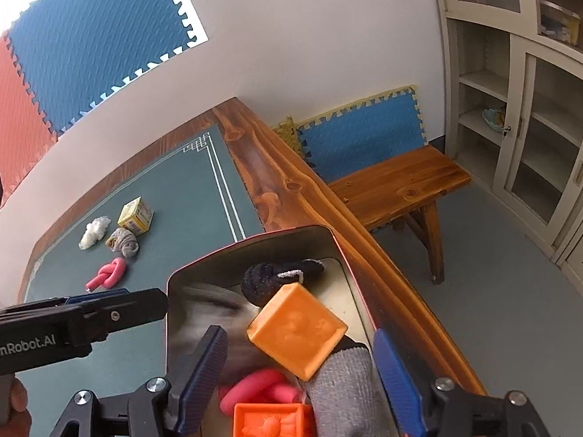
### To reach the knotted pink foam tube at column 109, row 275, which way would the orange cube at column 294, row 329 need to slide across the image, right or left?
Left

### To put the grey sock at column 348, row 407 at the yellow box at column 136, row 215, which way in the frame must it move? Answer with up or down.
Up

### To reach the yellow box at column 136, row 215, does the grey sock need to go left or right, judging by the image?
Left

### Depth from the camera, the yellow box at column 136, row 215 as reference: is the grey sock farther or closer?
Closer

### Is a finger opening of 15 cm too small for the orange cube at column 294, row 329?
No

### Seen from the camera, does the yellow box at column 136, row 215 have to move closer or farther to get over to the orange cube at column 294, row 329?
Closer

